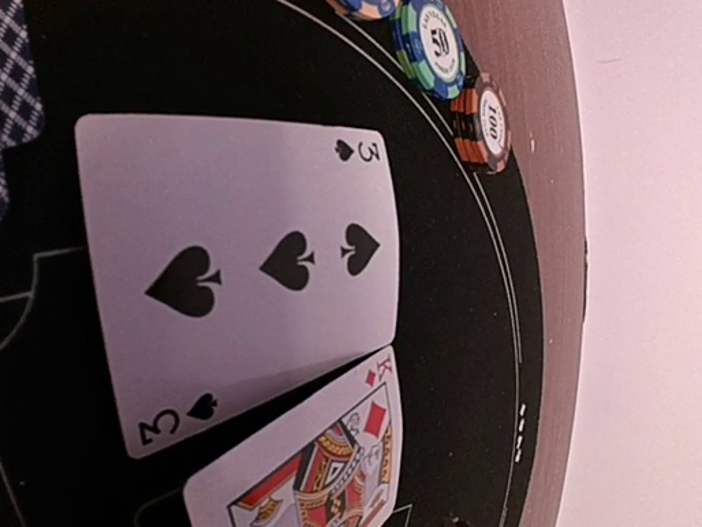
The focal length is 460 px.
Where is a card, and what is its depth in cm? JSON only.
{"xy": [243, 239], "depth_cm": 9.2}
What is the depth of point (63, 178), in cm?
6.4
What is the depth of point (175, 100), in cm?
7.8
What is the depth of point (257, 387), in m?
0.098
